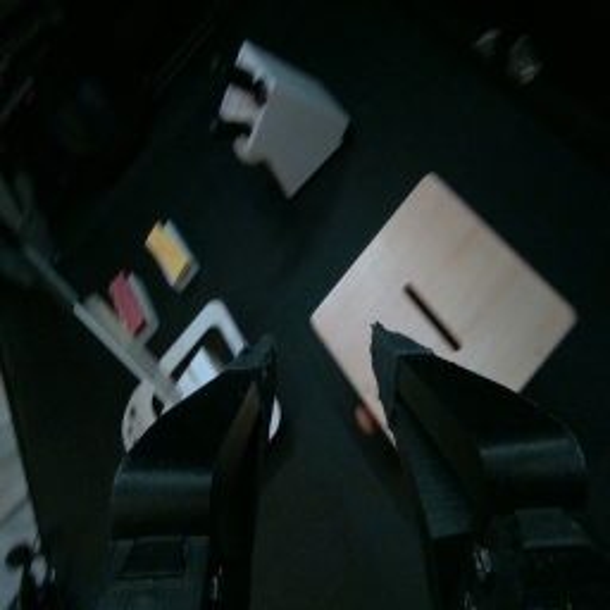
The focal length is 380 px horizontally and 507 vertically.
- Would the wooden box located at (453, 306) be farther from the viewpoint than the point at (70, 198)?
- No
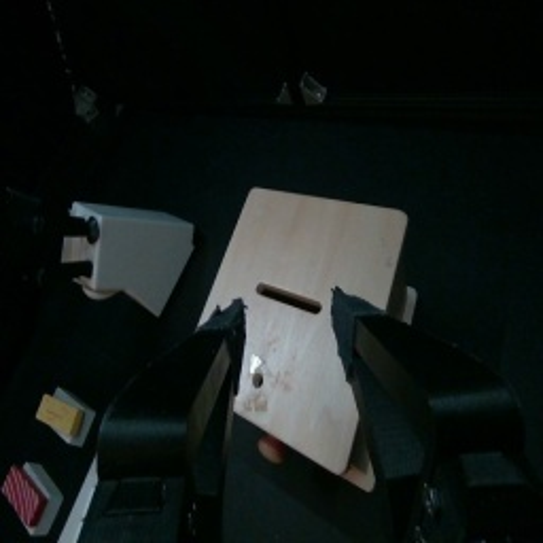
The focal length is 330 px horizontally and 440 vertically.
- Would the point at (147, 463) be farther from the viewpoint than the point at (285, 287)?
- No
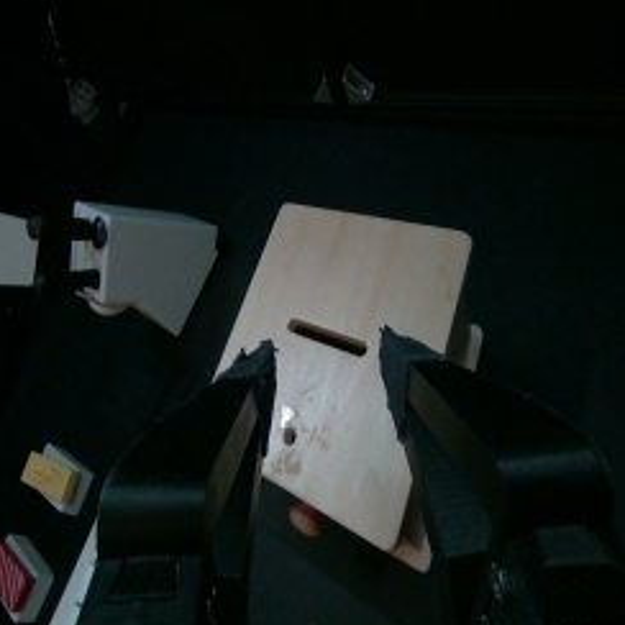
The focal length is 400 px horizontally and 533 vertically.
- Would the wooden box located at (359, 365) be farther from the viewpoint than the point at (385, 172)?
- No
